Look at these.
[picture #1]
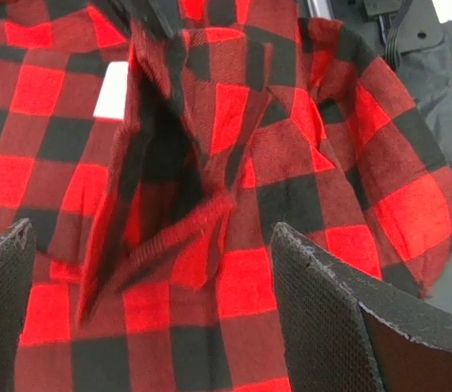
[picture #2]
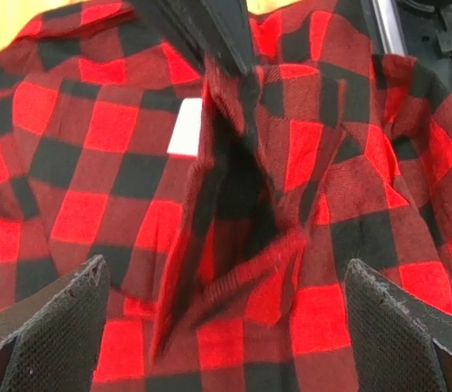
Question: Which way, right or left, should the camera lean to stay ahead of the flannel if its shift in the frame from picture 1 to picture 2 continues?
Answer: Right

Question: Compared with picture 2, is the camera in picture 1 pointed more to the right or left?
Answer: Right

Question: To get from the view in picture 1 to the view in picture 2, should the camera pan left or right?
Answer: Left

